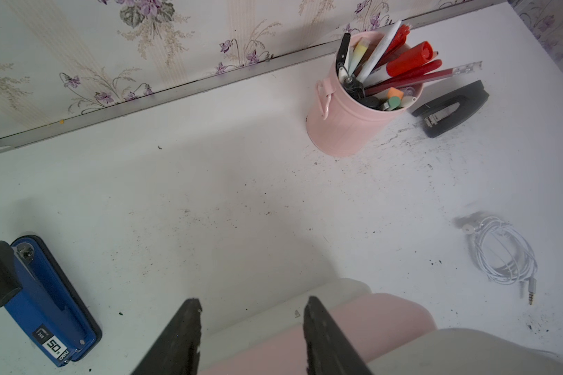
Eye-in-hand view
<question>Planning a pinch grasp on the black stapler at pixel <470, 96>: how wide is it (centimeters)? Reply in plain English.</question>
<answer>I'd say 4.4 centimetres.</answer>
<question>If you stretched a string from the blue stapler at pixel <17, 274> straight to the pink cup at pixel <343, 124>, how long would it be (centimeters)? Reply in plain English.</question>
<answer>Looks like 38.1 centimetres.</answer>
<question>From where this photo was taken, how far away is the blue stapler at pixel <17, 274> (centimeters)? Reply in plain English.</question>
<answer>It's roughly 24.3 centimetres from the lens.</answer>
